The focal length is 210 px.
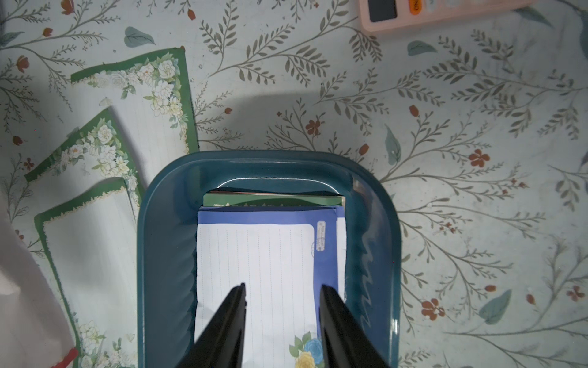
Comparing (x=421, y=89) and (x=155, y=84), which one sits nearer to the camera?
(x=421, y=89)

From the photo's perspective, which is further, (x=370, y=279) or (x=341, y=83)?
(x=341, y=83)

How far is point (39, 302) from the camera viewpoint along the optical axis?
0.731ft

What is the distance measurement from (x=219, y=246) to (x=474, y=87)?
248 millimetres

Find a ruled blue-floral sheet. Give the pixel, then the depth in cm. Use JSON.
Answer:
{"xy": [254, 270], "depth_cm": 17.7}

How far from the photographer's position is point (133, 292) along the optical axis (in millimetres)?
210

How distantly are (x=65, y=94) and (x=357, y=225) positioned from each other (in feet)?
1.015

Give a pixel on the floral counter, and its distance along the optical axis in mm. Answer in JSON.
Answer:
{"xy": [476, 223], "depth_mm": 175}

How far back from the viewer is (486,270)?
17.6cm

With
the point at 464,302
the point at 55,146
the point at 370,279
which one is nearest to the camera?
the point at 370,279

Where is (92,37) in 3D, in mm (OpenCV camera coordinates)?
(-190, -132, 203)

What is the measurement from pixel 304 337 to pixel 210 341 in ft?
0.481

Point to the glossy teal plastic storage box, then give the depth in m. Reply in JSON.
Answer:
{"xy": [166, 255], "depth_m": 0.149}

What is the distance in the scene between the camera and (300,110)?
18.6 centimetres

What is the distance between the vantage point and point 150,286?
0.137 m

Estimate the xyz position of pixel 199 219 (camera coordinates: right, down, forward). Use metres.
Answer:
(-0.075, 0.032, 0.181)

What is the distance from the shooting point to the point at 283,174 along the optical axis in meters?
0.168

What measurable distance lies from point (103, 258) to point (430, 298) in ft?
1.041

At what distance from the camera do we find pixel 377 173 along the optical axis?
18.1 cm

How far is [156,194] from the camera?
133 mm

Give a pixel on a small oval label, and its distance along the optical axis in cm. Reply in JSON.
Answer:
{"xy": [320, 235], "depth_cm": 17.3}
